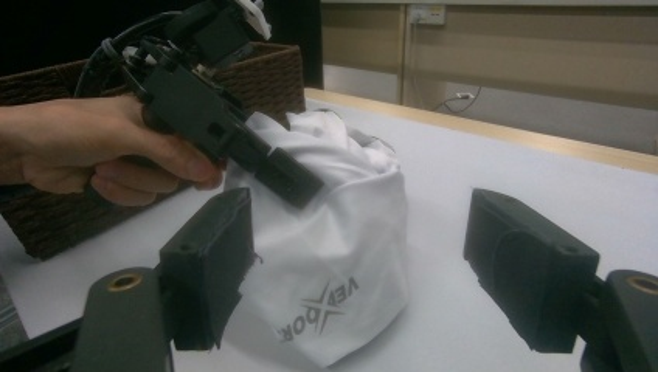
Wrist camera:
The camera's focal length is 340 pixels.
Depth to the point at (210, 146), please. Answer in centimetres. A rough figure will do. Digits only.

19

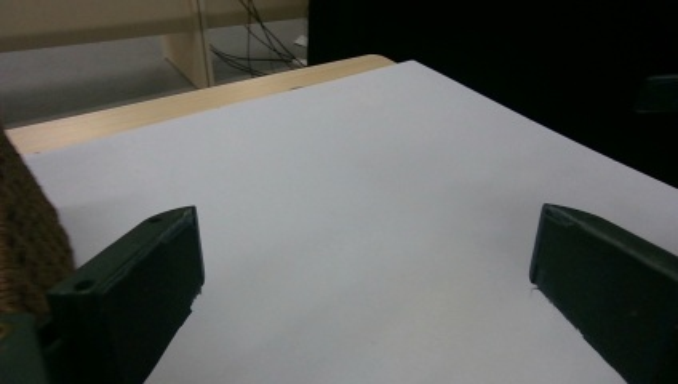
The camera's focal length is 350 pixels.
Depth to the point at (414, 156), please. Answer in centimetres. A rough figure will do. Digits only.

45

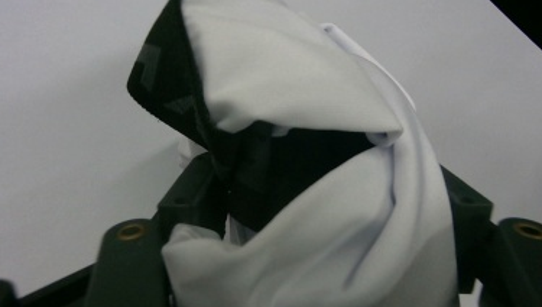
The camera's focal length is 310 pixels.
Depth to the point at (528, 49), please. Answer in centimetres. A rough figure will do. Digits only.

34

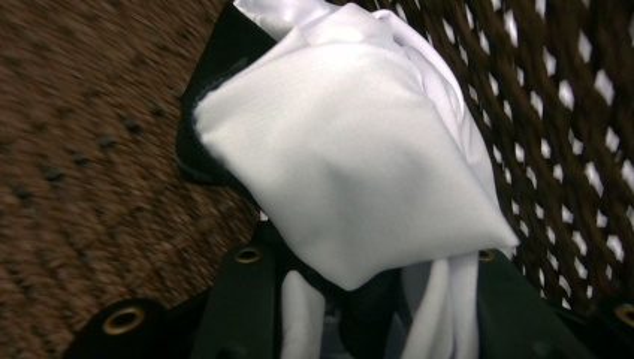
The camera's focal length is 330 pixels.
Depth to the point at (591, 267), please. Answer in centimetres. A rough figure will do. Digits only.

12

